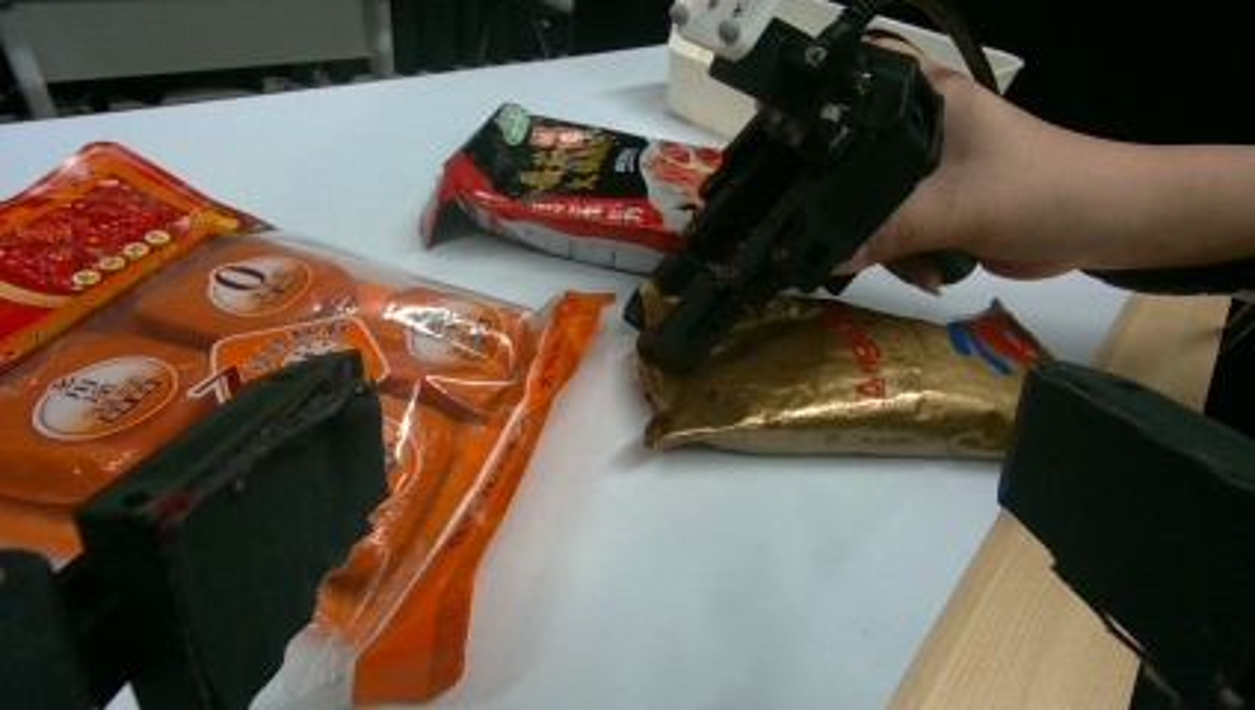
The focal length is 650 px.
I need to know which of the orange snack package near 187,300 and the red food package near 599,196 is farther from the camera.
red food package
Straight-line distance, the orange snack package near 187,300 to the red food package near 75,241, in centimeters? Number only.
7.9
